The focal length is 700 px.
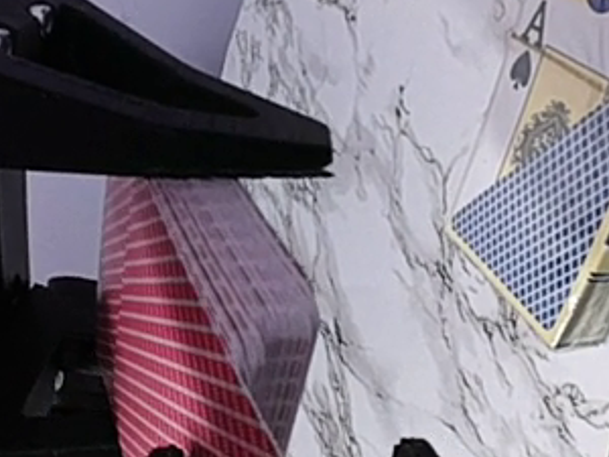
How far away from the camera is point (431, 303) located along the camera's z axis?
272 mm

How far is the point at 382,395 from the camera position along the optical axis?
11.87 inches

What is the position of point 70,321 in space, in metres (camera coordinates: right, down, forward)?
(-0.061, 0.026, 0.178)

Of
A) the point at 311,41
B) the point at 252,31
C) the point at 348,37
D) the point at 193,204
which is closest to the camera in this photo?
the point at 193,204

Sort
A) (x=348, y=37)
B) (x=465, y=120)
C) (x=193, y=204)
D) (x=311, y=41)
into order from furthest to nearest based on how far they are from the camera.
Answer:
1. (x=311, y=41)
2. (x=348, y=37)
3. (x=465, y=120)
4. (x=193, y=204)

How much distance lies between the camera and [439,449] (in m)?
0.261

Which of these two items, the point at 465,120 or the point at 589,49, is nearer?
the point at 589,49

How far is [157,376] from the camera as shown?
10.8 cm

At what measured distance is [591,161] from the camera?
17.1 centimetres

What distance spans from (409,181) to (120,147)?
195mm

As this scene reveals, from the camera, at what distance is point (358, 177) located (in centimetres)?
33.0

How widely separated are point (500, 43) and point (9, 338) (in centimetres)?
18.5

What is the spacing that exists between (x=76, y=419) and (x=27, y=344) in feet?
0.101

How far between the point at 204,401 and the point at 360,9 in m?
0.279

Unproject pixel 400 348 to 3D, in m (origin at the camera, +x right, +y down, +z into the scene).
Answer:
(0.040, 0.051, 0.290)

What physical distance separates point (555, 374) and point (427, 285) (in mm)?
78

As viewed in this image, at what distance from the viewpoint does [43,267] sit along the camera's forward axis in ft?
2.296

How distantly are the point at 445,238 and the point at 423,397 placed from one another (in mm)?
64

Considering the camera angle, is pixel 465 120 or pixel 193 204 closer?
pixel 193 204

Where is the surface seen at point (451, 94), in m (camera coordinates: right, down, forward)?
(0.057, -0.051, 0.263)

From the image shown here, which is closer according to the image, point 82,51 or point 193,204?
point 193,204

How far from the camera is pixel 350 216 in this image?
0.338 m

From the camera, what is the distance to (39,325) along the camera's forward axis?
0.175 m
